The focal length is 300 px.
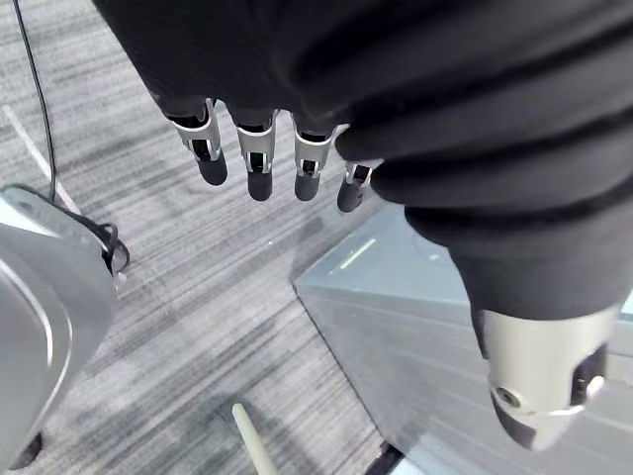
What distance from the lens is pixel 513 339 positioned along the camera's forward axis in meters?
0.088

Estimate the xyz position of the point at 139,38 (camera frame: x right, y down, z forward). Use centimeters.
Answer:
(-4.0, -4.5, 6.4)

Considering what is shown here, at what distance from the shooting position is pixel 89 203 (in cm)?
48.0

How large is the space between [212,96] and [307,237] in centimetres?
56.7

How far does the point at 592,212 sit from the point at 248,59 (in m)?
0.073

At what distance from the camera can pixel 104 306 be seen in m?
0.254

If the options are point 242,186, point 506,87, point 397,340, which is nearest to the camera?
point 506,87

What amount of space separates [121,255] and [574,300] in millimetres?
576

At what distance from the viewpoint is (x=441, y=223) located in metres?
0.068

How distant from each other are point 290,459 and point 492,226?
28.10 inches

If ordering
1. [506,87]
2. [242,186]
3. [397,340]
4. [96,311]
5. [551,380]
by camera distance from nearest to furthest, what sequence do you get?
[506,87], [551,380], [96,311], [397,340], [242,186]

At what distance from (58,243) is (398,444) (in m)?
0.752

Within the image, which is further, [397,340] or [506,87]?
[397,340]

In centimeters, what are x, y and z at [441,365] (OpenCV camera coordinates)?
(14.6, 14.9, 37.5)

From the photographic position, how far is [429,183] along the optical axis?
2.45 inches

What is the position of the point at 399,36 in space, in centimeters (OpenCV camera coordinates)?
(1.1, -3.2, 4.6)

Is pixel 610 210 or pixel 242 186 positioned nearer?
pixel 610 210

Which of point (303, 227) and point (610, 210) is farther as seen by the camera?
point (303, 227)

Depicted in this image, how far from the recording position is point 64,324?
0.194 meters

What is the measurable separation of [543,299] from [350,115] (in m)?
0.062

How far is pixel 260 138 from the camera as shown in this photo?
0.466ft

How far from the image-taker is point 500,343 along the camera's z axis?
0.094m

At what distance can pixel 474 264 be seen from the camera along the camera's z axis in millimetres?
73
